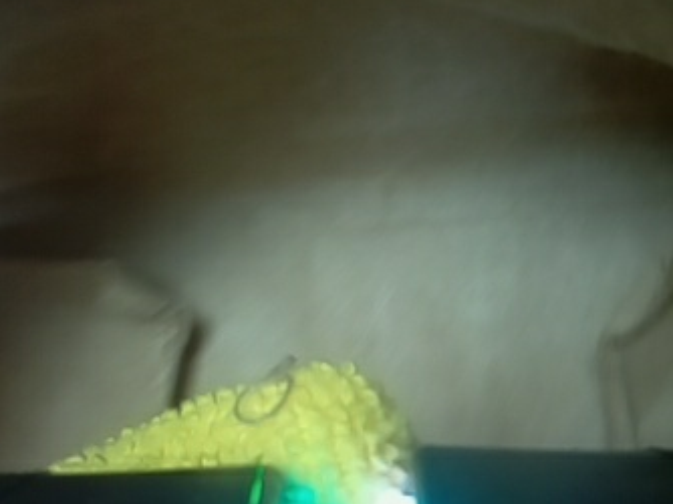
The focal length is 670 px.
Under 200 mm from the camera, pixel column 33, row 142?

yes

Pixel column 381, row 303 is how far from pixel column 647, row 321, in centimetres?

5.7

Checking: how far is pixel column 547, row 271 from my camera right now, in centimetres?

14.7

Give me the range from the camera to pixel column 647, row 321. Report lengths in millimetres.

140

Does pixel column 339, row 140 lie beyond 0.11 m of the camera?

yes

